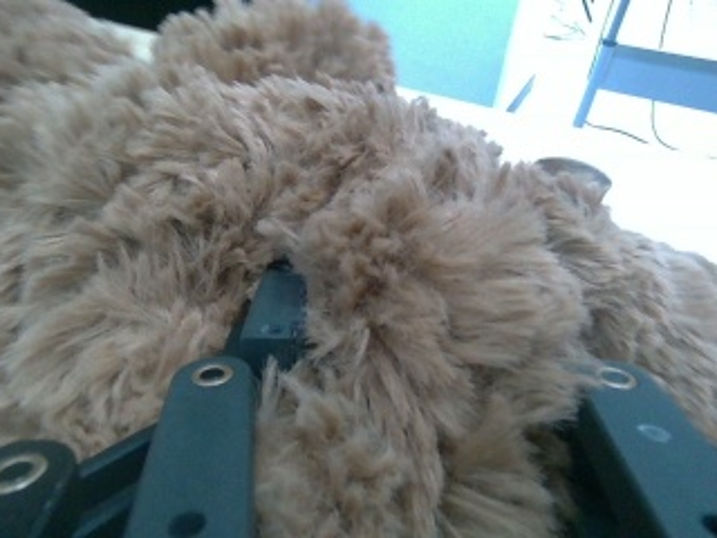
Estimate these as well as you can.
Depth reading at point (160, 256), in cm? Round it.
10 cm
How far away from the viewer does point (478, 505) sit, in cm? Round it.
7 cm
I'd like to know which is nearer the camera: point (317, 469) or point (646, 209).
Point (317, 469)
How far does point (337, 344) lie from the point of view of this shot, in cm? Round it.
8 cm
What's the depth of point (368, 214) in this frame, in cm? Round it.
9 cm
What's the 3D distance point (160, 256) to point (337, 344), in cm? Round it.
5 cm
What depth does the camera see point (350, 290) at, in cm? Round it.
8 cm
